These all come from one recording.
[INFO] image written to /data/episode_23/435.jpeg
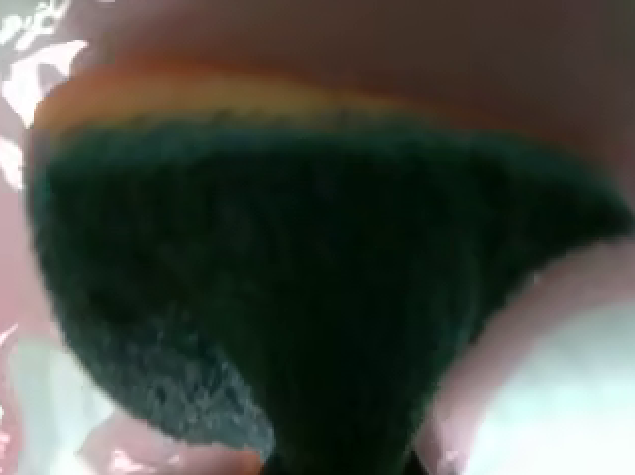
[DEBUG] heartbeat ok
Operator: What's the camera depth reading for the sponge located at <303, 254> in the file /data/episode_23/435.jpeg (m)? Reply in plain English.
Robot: About 0.08m.
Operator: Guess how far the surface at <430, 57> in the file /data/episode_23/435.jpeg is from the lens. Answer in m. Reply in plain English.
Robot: I'd say 0.07m.
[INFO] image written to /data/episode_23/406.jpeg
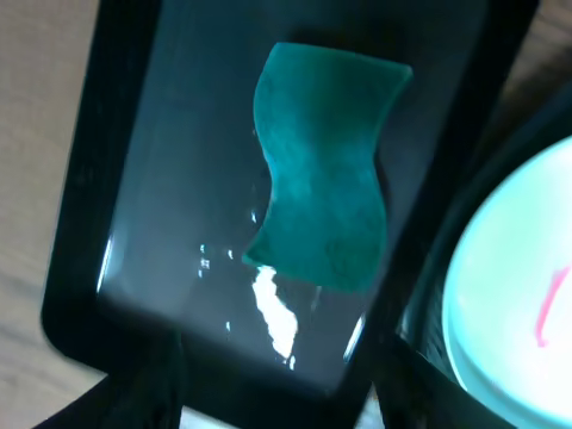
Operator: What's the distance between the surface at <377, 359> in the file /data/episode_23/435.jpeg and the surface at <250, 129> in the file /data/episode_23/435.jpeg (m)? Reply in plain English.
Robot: approx 0.03m
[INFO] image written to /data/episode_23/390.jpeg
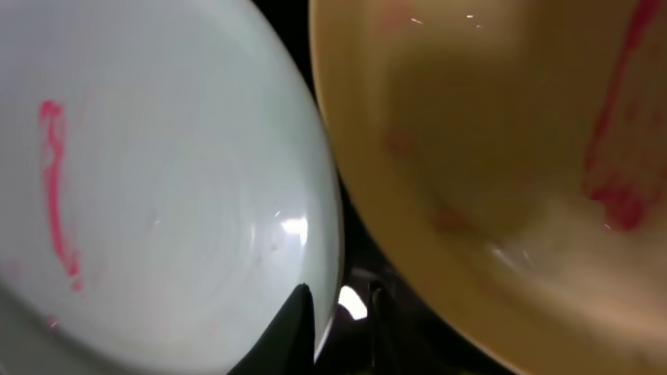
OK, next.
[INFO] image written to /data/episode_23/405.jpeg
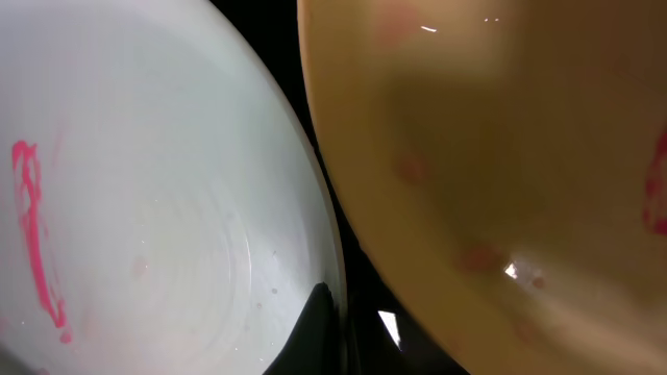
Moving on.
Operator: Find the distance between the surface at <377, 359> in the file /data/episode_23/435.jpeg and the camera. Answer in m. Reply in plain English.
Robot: Depth: 0.08m.
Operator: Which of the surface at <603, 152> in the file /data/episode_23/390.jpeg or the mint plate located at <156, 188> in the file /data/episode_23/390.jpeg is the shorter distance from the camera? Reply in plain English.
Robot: The surface at <603, 152> in the file /data/episode_23/390.jpeg, it seems.
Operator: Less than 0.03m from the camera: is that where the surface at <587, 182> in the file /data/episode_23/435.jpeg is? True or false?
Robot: false
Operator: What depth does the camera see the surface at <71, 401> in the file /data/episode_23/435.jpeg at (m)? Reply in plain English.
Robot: Depth: 0.10m.
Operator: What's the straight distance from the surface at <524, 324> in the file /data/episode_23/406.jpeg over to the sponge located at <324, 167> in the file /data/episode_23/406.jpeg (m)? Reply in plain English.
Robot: It's about 0.14m.
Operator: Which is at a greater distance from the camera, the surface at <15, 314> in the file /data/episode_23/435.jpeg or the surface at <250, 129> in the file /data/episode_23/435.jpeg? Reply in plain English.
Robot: That's the surface at <15, 314> in the file /data/episode_23/435.jpeg.
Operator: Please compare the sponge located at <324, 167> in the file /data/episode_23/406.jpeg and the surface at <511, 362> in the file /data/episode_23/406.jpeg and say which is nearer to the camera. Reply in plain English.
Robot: The sponge located at <324, 167> in the file /data/episode_23/406.jpeg, I think.
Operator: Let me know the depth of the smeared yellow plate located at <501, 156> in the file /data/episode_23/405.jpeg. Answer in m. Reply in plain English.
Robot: Around 0.08m.
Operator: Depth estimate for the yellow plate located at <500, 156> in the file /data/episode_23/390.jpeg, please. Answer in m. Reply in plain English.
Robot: Close to 0.09m.
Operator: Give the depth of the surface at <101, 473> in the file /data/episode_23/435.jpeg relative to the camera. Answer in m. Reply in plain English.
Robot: It's 0.11m away.
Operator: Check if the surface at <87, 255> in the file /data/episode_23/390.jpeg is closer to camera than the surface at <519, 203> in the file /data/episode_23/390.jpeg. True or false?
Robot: false
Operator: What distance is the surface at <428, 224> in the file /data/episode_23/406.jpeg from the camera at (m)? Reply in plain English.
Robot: 0.21m.
